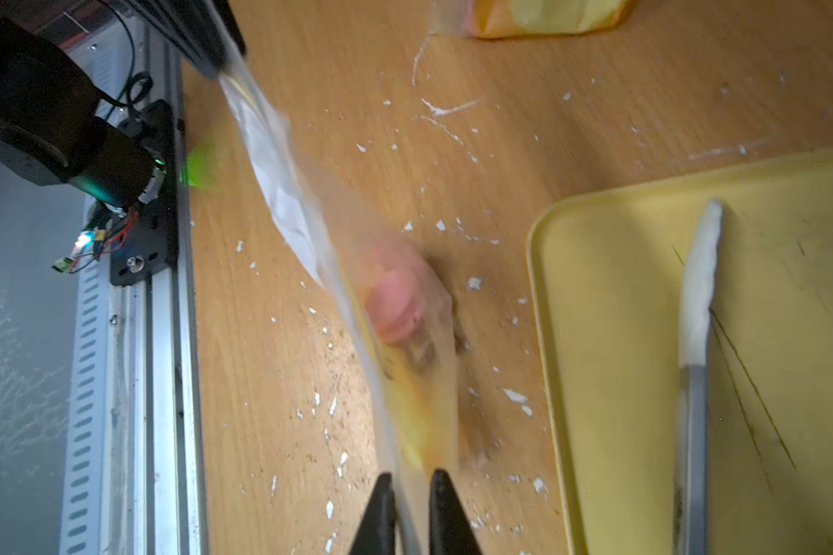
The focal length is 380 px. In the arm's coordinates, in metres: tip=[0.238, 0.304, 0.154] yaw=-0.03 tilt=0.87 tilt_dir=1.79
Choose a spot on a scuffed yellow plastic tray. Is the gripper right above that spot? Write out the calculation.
Scuffed yellow plastic tray: at (822, 343)
Spot straight below the gripper: (472, 459)
Gap right in the picture ≈ 0.178 m
Gap up in the picture ≈ 0.053 m
Picture right, in the arm's axes = (cos(yaw), sin(yaw)) = (cos(-0.03), sin(-0.03)) = (1.000, -0.030)
Picture up, in the arm's axes = (-sin(yaw), cos(yaw)) = (0.030, 1.000)
Move = gap right × picture right + gap up × picture up = 0.178 × (1.000, -0.030) + 0.053 × (0.030, 1.000) = (0.180, 0.048) m
New position = tip + move = (0.238, 0.304) + (0.180, 0.048) = (0.418, 0.352) m
Length of the move = √(0.180² + 0.048²) = 0.186 m
Lined up (within 0.02 m)? 0.186 ≥ 0.02, so no
